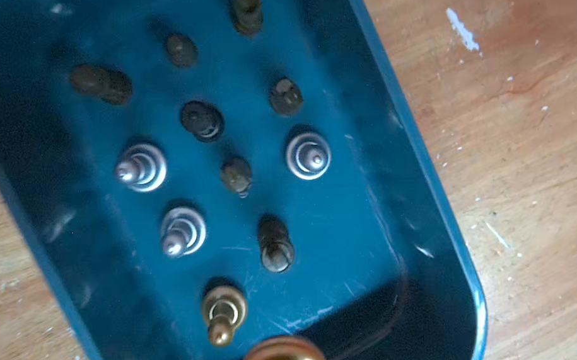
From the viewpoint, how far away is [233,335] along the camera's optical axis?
24.7 cm

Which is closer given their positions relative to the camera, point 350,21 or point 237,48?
point 350,21

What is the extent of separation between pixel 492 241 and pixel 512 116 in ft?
0.233

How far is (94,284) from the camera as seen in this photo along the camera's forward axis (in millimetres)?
195

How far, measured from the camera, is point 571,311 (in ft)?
0.879

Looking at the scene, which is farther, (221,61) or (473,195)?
(473,195)

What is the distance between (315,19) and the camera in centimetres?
22.1

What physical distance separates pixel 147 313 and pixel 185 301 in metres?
0.022

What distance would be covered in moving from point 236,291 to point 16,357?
132 mm

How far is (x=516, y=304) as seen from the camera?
0.866 feet

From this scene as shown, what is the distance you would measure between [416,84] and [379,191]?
0.062 meters

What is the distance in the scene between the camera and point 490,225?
257 mm

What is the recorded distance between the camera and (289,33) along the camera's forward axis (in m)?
0.234

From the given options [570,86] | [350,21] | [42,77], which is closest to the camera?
[350,21]

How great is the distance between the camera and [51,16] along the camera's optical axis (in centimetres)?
19.4

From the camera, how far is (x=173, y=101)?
233 mm

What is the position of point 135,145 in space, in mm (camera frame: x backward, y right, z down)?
(-228, -83, -18)

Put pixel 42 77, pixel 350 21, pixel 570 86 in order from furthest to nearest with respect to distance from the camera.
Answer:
pixel 570 86 > pixel 42 77 > pixel 350 21

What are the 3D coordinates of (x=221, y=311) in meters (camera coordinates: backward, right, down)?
(-0.235, -0.037, 0.068)

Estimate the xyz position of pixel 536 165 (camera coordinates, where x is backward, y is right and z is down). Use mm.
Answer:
(-256, 148, -8)

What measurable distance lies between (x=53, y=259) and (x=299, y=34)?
160 mm

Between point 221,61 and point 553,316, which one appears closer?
point 221,61

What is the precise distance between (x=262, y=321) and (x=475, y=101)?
0.567ft
